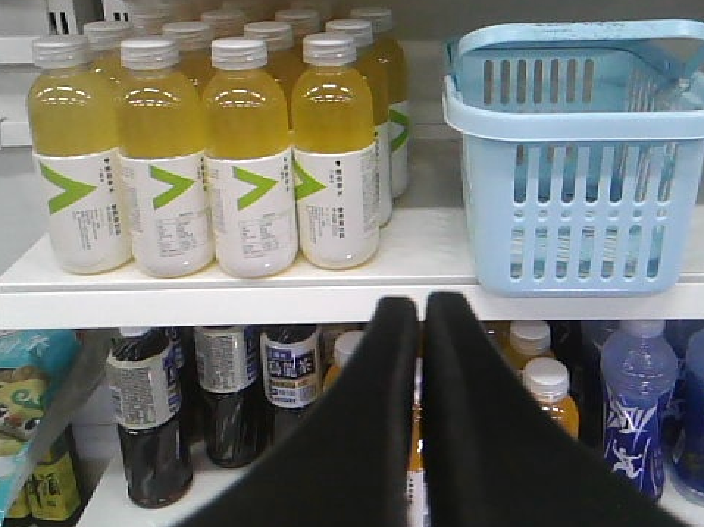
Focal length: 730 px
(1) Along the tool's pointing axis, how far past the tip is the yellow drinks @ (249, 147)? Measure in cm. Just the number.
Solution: 40.2
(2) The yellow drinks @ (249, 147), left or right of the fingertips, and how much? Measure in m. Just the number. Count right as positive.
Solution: -0.120
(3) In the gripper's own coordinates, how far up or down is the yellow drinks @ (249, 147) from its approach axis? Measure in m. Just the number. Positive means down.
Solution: 0.113
